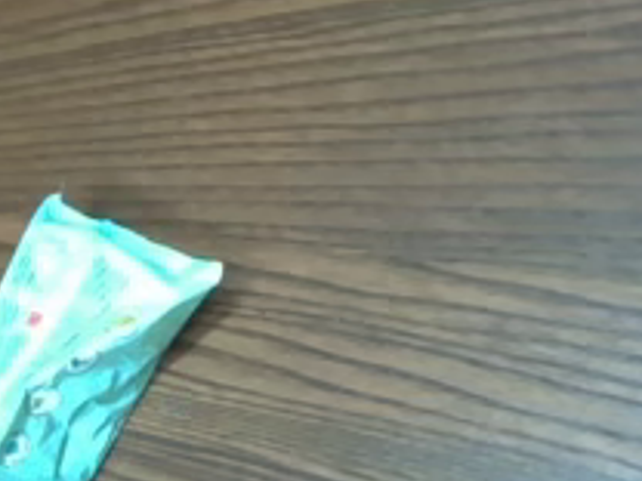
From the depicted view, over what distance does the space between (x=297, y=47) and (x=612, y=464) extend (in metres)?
0.183

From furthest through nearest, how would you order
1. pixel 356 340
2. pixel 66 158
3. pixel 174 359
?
1. pixel 66 158
2. pixel 174 359
3. pixel 356 340

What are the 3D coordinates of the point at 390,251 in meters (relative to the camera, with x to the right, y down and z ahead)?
(0.021, 0.004, 0.330)

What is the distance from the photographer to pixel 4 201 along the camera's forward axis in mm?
400

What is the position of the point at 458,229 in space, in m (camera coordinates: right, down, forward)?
(0.042, -0.003, 0.325)

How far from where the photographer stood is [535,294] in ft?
1.012

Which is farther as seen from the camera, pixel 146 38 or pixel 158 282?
pixel 146 38

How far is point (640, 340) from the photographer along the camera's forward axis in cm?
29.3

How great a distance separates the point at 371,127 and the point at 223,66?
70mm

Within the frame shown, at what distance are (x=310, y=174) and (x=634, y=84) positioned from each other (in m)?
0.106

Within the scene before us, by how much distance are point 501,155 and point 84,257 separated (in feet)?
0.460

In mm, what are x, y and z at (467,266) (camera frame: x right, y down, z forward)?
(44, 8, 319)

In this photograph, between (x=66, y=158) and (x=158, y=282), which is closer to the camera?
(x=158, y=282)

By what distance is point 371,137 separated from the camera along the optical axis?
349 millimetres

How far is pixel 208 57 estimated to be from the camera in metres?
0.389

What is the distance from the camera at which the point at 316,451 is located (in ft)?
1.028

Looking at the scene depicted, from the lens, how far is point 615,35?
1.088 feet

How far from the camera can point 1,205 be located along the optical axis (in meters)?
0.400

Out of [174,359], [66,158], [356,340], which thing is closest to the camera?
[356,340]

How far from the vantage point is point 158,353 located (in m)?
0.337

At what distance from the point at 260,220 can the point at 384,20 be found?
84 mm

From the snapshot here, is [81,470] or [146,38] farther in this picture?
[146,38]

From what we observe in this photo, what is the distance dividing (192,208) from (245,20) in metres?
0.080
